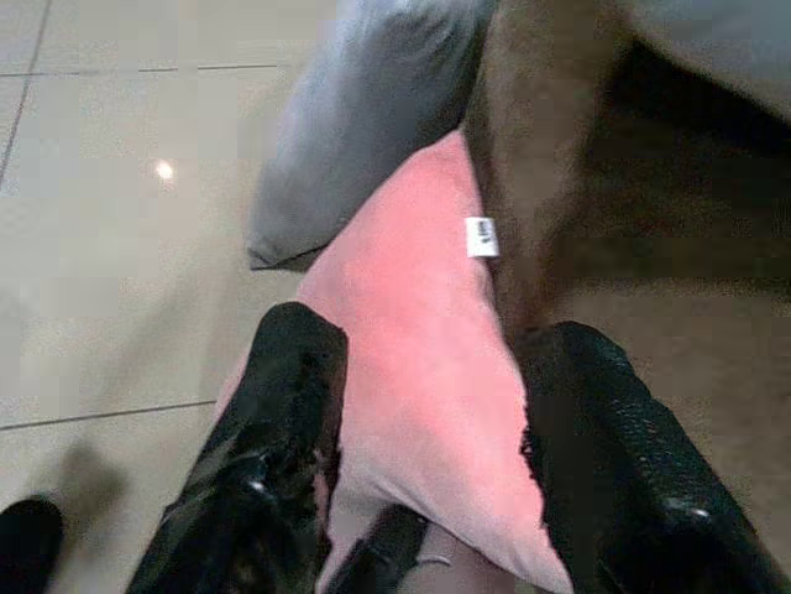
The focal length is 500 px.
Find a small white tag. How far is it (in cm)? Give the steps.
Pixel: (481, 235)
Edges: (465, 238), (496, 236)
Apparent size = √((496 - 465)² + (238 - 236)²) = 31 px
True size ≈ 1.8 cm
Distance = focal length · true size / apparent size = 500 · 1.8 / 31 = 29.0 cm
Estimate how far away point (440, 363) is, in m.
0.244
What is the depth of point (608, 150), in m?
0.248
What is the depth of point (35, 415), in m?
0.580
